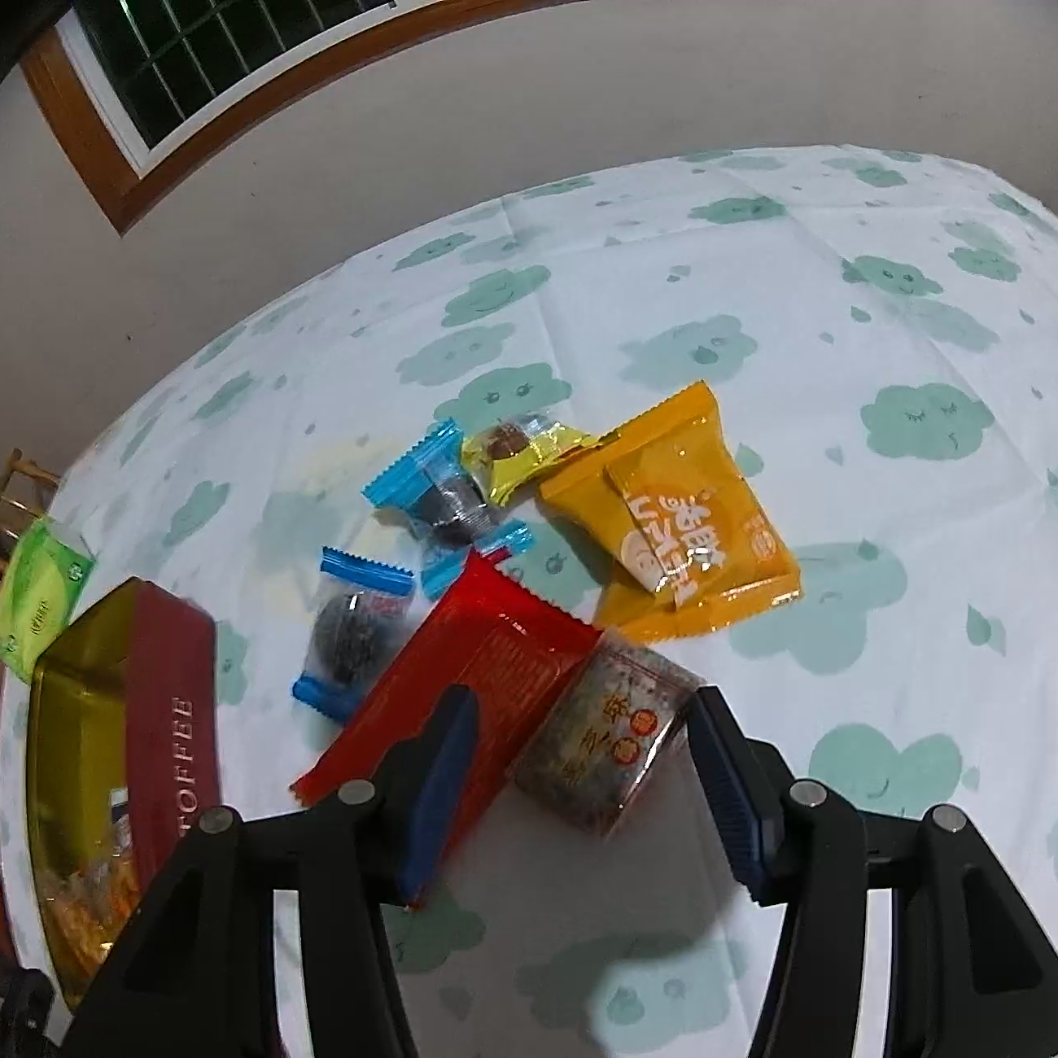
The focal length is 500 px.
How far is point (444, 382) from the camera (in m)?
0.235
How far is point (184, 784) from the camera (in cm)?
14.0
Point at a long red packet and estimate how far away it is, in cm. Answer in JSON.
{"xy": [497, 640], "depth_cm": 15.1}
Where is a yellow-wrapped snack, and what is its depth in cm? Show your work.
Pixel: (519, 449)
Edges: (475, 478), (560, 422)
Size in the image = √((560 − 475)² + (478 − 422)²) = 102 px
Actual size ≈ 3.5 cm
Distance = focal length × actual size / size in the image = 500 × 3.5 / 102 = 17.2 cm
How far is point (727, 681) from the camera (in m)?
0.144
